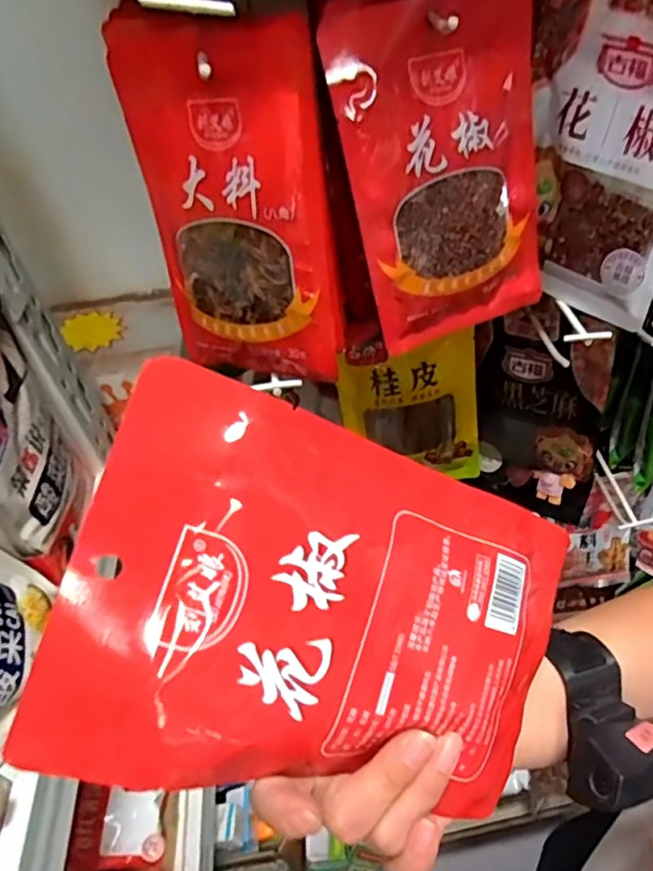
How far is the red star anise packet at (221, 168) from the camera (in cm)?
40.3
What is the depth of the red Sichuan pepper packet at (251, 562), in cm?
23.4
